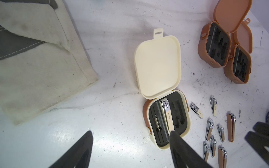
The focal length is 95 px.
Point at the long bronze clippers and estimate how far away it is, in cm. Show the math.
Position in the image: (231, 127)
Edge pixels: (231, 112), (232, 142)
Size in the image = sqrt((232 - 231)**2 + (142 - 112)**2) = 30 px
Physical size ~ 9.1 cm
Distance from the camera = focal length * physical size / size in the image = 95 * 9.1 / 30 = 28.8 cm
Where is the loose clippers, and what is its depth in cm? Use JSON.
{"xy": [197, 109], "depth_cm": 25.1}
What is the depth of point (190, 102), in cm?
25.7
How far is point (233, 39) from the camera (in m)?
0.326
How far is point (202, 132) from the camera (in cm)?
27.0
